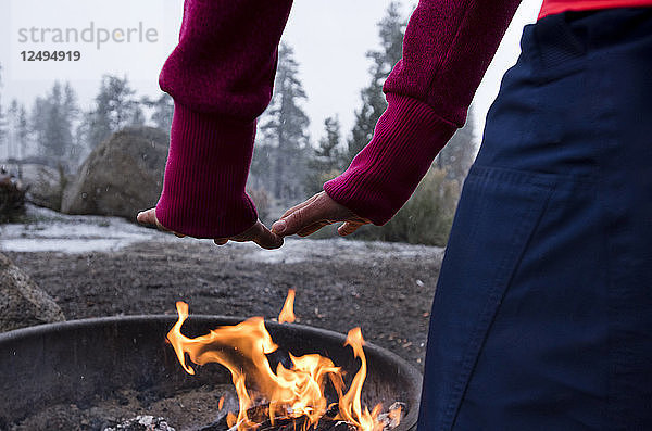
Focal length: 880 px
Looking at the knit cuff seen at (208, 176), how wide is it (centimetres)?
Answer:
Somewhere near 7.9 cm.
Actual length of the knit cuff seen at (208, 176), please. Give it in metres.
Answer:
I make the knit cuff seen at (208, 176) about 0.120 m.
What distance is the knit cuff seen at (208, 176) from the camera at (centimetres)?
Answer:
85.4 cm from the camera.
